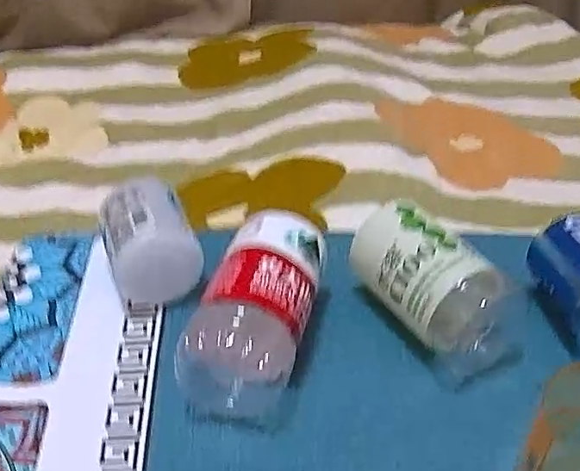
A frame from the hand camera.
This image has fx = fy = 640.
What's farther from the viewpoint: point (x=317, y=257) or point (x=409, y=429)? point (x=317, y=257)
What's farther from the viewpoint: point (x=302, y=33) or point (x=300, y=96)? point (x=302, y=33)
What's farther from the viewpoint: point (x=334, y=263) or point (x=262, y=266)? point (x=334, y=263)
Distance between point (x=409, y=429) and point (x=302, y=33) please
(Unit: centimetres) 95.7 cm
